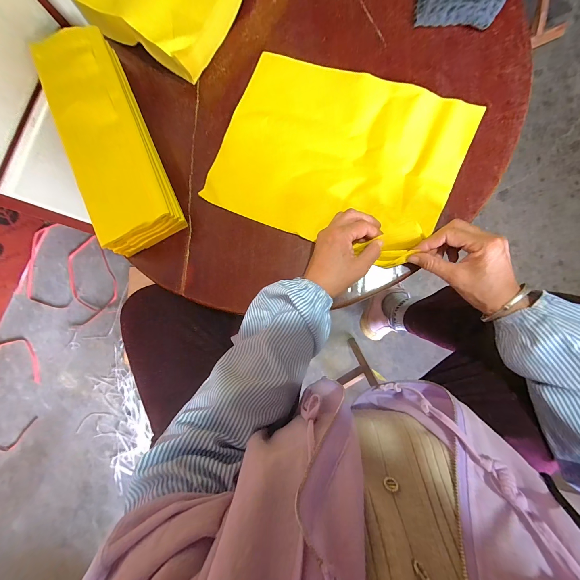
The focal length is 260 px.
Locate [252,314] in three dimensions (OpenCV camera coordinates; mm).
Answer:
(-51, 33, 353)

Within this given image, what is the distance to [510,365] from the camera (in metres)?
0.301

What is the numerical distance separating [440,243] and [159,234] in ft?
1.338

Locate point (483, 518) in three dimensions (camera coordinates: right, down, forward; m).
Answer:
(0.131, 0.154, 0.177)

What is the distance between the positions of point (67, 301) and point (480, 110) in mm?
1426

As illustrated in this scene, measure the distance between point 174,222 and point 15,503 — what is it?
1490 mm

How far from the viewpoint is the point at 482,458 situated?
19.0 cm

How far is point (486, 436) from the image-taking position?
214mm

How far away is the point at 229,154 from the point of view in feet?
1.409

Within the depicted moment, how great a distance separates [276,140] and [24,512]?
1.670m

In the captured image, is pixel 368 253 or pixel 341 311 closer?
pixel 368 253

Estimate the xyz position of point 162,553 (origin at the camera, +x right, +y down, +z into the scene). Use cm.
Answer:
(-7.8, 16.2, 16.1)

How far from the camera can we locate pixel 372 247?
1.154 feet

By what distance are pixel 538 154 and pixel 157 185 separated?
1.106m

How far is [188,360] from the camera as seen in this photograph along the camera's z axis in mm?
419

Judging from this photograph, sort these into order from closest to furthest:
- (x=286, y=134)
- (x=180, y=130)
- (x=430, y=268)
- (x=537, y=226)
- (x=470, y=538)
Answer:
(x=470, y=538)
(x=430, y=268)
(x=286, y=134)
(x=180, y=130)
(x=537, y=226)

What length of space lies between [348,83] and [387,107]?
2.91 inches

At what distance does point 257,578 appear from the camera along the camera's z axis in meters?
0.140

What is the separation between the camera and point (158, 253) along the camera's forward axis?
1.457 ft

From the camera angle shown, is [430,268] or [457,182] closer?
[430,268]

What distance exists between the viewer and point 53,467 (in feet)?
3.301

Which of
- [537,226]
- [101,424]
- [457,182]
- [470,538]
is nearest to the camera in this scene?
[470,538]

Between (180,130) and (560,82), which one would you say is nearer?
(180,130)
